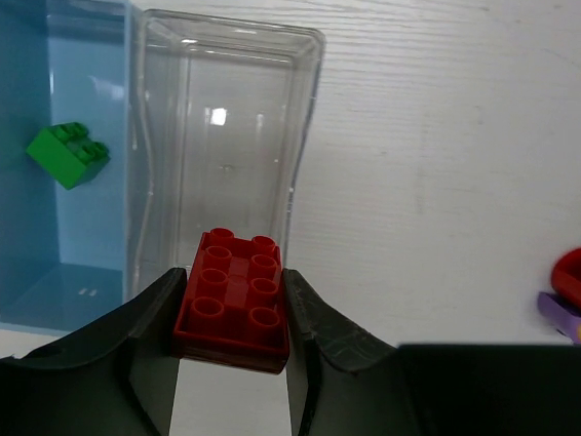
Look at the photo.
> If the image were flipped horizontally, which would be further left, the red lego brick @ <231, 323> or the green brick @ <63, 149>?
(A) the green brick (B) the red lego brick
B
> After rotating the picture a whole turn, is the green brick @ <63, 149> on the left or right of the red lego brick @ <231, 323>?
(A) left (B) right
A
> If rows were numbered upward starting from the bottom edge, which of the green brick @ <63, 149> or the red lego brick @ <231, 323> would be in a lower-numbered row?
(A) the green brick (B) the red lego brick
B
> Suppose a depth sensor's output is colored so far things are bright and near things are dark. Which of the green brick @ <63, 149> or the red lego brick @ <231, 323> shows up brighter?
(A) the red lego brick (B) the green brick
B
